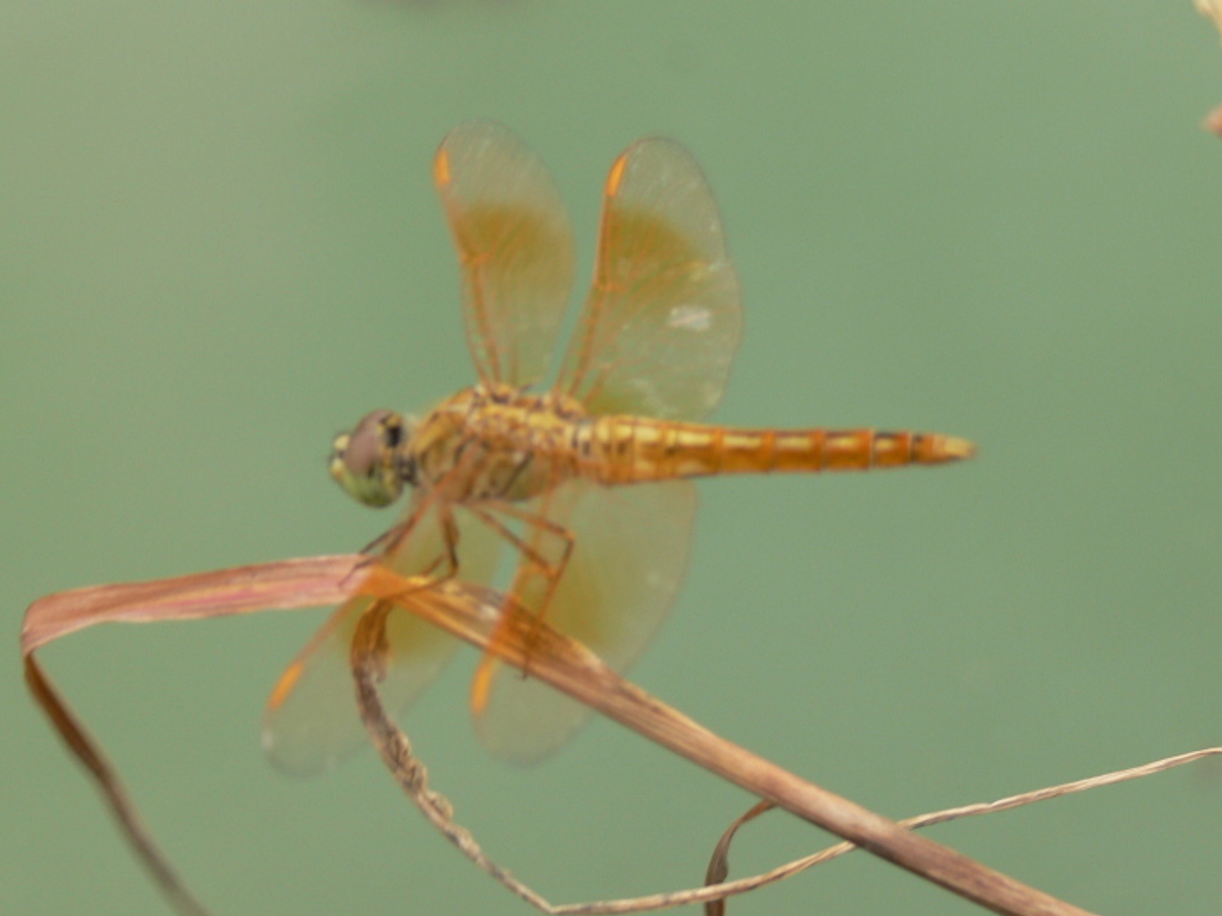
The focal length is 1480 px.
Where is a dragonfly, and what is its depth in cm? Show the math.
Location: (557, 442)
Edges: (315, 772), (701, 173)
Size in pixels = √((701 − 315)² + (772 − 173)²) = 713 px
Real size ≈ 4.7 cm
Depth = focal length × real size ÷ size in pixels = 1480 × 4.7 ÷ 713 = 9.8 cm
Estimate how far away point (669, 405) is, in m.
0.101
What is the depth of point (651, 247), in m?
0.099
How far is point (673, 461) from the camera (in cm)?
9.7
